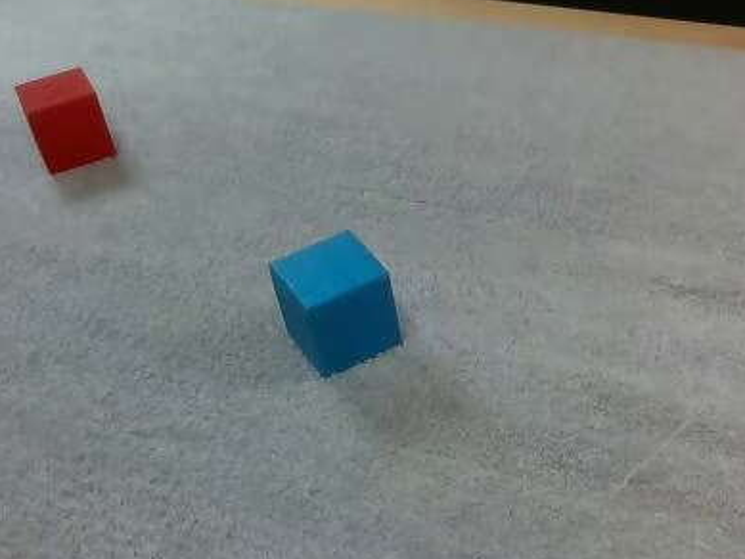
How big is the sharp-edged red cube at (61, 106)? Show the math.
Real size ≈ 5.2 cm
Edge pixels: (50, 75), (82, 163)
Apparent size = √((82 - 50)² + (163 - 75)²) = 94 px
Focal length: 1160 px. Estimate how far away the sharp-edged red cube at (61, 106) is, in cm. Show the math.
Distance from the camera = focal length · real size / apparent size = 1160 · 5.2 / 94 = 64.2 cm
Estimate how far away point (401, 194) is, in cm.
61.1
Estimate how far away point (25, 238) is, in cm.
62.1
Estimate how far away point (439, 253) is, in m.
0.567
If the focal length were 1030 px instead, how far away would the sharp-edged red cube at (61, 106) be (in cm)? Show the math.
Distance from the camera = focal length · real size / apparent size = 1030 · 5.2 / 94 = 57.0 cm
